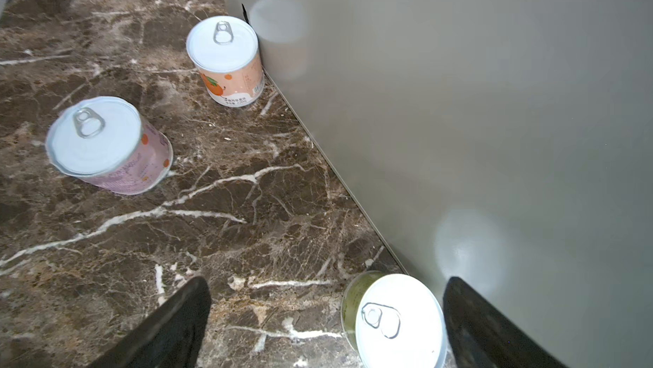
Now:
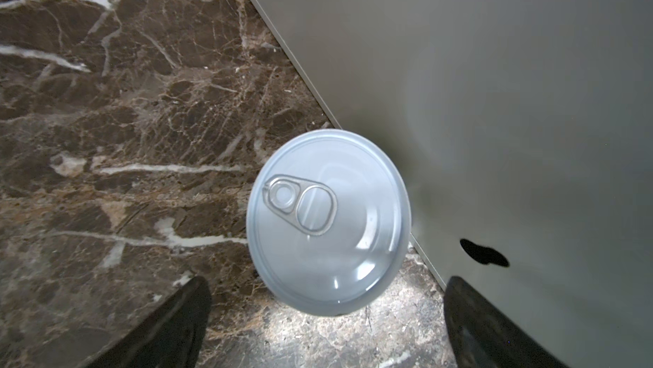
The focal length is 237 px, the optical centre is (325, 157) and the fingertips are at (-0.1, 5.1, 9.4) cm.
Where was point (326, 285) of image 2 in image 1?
out of view
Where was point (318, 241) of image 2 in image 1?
[393, 344]
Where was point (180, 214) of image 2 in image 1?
[296, 314]
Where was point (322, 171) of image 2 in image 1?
[394, 301]
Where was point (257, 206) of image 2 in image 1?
[358, 322]
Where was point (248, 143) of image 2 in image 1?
[334, 264]
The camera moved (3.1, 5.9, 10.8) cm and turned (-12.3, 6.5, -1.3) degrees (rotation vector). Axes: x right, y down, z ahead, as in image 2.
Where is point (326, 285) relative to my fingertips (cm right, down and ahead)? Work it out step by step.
In image 1: out of view, so can't triangulate
Depth ~ 10.1 cm
Right of the camera ~ 0.1 cm
Down from the camera ~ 5.1 cm
Offset = (right, down, depth) - fingertips = (0.1, 5.1, 10.1) - (-0.1, 5.1, 9.4) = (0.2, 0.0, 0.7) cm
Between the fingers? maybe
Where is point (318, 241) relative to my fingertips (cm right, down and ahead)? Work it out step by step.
In image 1: (393, 344)
Lens distortion: small, but non-square pixels can throw off triangulation
Depth ~ 10.2 cm
Right of the camera ~ -0.3 cm
Down from the camera ~ 3.4 cm
Offset = (right, down, depth) - fingertips = (-0.3, 3.4, 10.2) - (-0.1, 5.1, 9.4) = (-0.2, -1.7, 0.8) cm
Between the fingers? maybe
